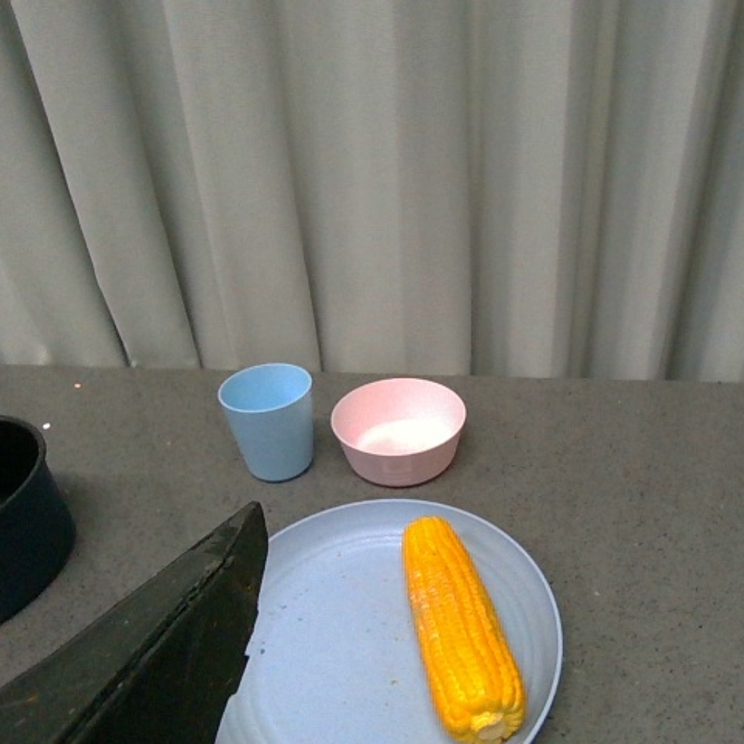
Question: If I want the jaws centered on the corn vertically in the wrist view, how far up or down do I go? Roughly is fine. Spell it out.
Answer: down: twenty-three centimetres

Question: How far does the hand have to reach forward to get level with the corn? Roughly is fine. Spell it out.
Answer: sixteen centimetres

